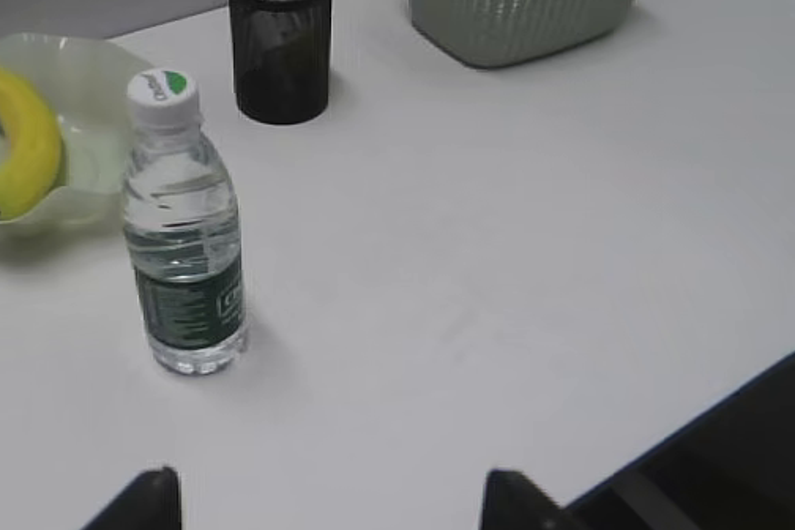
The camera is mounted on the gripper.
Does the bottle have a width below 3.4 centimetres? (yes/no)
No
camera-relative depth of the bottle versus the pen holder @ 281,33: farther or closer?
Closer
hey, quick one: which side does the bottle need to scoot toward to be centred horizontally in the picture?
Right
For moving the pen holder @ 281,33 to the bottle, state the direction in the image: up or down.
Down
